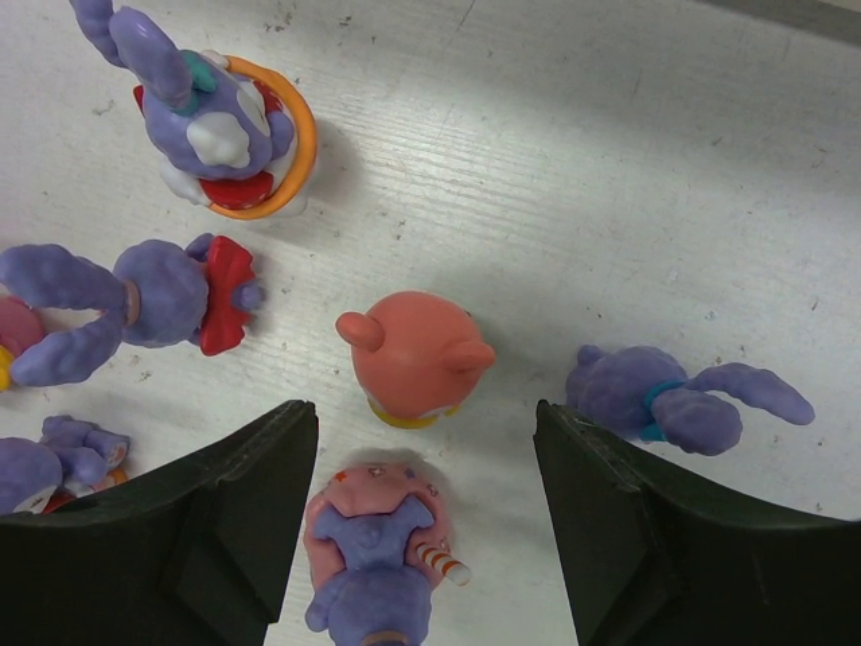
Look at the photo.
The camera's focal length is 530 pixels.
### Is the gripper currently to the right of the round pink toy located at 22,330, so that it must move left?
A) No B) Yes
B

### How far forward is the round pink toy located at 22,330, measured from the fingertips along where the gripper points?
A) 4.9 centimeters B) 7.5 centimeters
A

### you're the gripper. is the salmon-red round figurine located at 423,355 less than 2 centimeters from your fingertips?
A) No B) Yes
B

